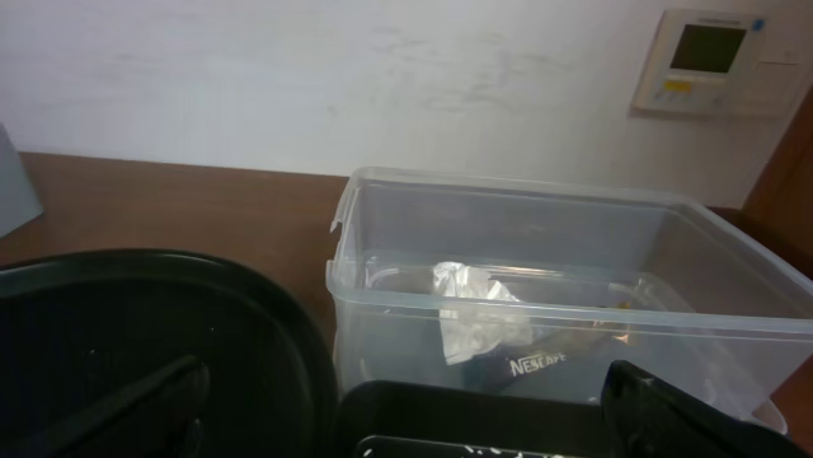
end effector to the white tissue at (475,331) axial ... 4.7 in
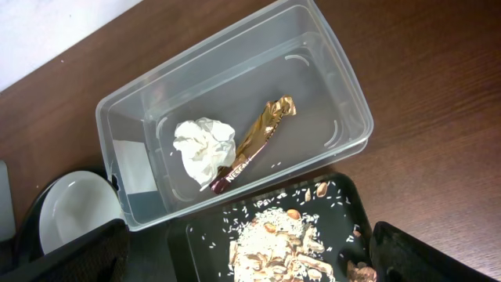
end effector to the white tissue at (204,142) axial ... 9.8 in
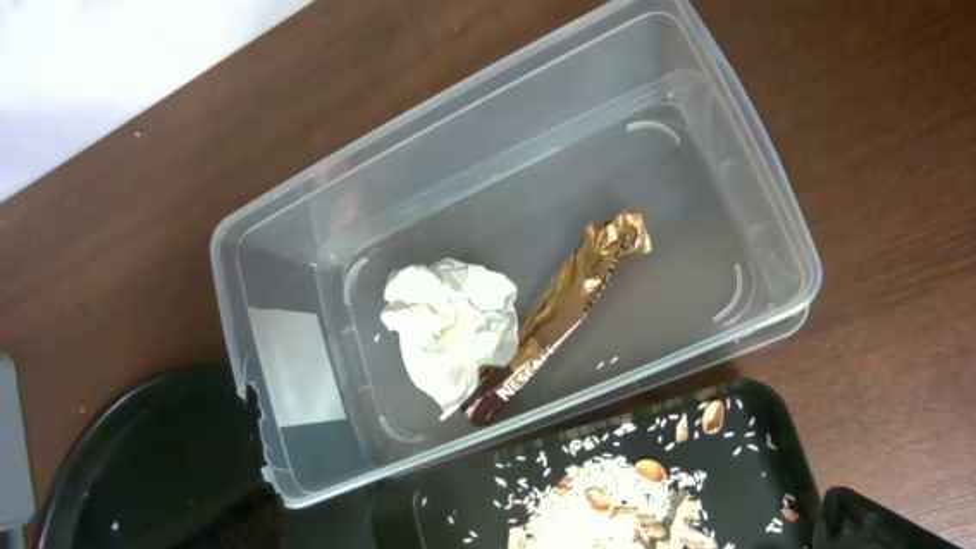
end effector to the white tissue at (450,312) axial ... 9.8 in
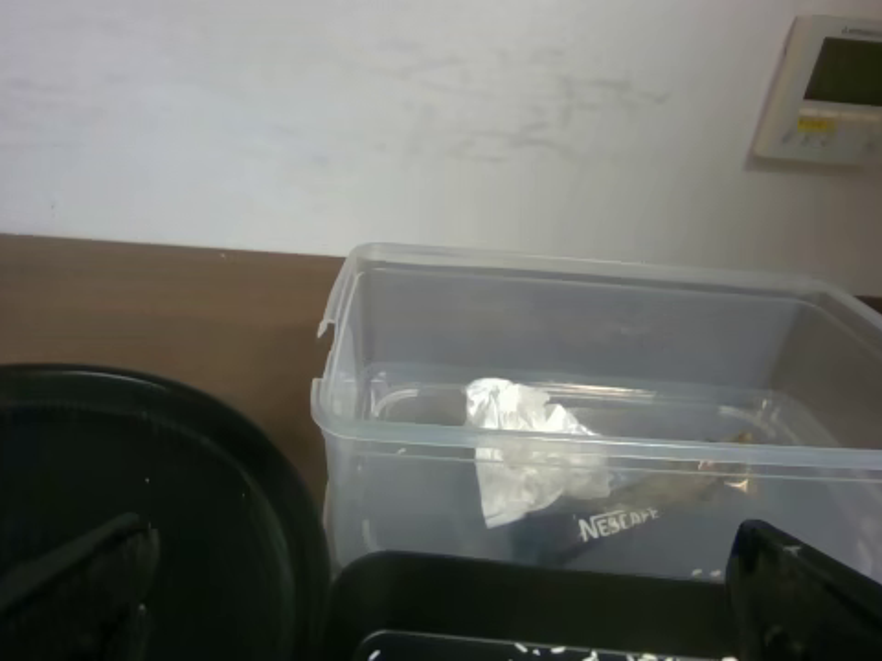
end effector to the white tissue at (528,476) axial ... 4.8 in
